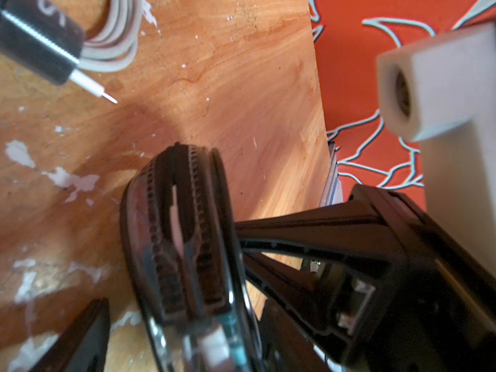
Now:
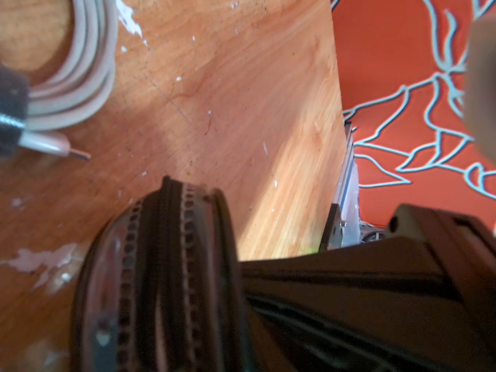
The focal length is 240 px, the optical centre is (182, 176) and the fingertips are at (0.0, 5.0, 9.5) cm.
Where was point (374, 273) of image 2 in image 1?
[335, 218]
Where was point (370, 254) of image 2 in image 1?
[333, 209]
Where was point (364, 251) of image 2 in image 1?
[329, 209]
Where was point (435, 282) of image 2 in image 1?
[373, 219]
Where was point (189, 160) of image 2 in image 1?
[190, 134]
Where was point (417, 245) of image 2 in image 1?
[364, 204]
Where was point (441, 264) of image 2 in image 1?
[378, 212]
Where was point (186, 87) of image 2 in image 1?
[189, 74]
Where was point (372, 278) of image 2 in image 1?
[333, 221]
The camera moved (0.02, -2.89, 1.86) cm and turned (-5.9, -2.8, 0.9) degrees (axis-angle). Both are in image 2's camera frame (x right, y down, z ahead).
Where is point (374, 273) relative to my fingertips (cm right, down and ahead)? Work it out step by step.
Same point in image 1: (335, 218)
Lens distortion: small
Without the rotation = (335, 218) rotated by (5.9, 2.8, -0.9) degrees = (350, 191)
Disparity in y = 191 - 273 = -82 px
Pixels from centre = 191 - 176 = 15 px
Depth = (focal length × move down - pixels from centre × move ahead) / disparity = (240 × (-2.89) - 15 × 1.86) / (-82) = (-693.6 - 27.9) / (-82) = -721.5 / (-82) = 8.8 cm
Right of the camera ≈ 7.1 cm
Down from the camera ≈ 3.4 cm
From the fingertips = (right, down, depth) - fingertips = (7.1, 3.4, 8.8) - (0.0, 5.0, 9.5) = (7.1, -1.6, -0.7) cm
Is that point where the fingertips would close? no
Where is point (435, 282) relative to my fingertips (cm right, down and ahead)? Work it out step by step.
Same point in image 1: (373, 219)
Lens distortion: small
Without the rotation = (373, 219) rotated by (5.9, 2.8, -0.9) degrees = (391, 192)
Disparity in y = 192 - 282 = -90 px
Pixels from centre = 192 - 176 = 16 px
Depth = (focal length × move down - pixels from centre × move ahead) / disparity = (240 × (-2.89) - 16 × 1.86) / (-90) = (-693.6 - 29.76) / (-90) = -723.36 / (-90) = 8.0 cm
Right of the camera ≈ 8.5 cm
Down from the camera ≈ 3.4 cm
From the fingertips = (right, down, depth) - fingertips = (8.5, 3.4, 8.0) - (0.0, 5.0, 9.5) = (8.5, -1.6, -1.5) cm
Is that point where the fingertips would close? no
